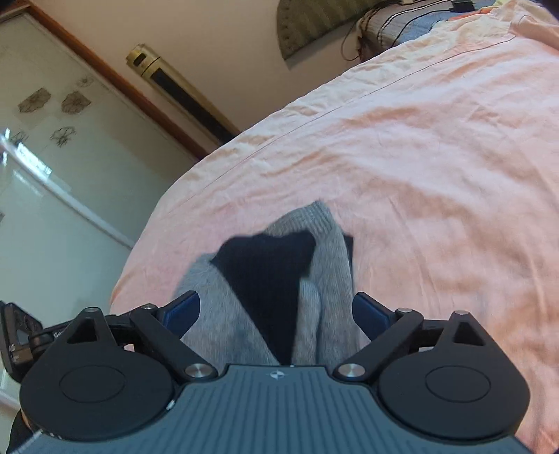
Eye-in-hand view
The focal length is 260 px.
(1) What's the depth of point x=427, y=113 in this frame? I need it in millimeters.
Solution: The camera is 230mm from point x=427, y=113.
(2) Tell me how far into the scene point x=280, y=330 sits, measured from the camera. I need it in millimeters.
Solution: That's 183mm.
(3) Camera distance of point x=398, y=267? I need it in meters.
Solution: Somewhere near 0.174m.
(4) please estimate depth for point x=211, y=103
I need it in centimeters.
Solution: Its depth is about 111.0cm.
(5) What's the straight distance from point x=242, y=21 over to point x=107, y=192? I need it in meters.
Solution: Somewhere around 0.980m.
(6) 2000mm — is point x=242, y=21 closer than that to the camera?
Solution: yes
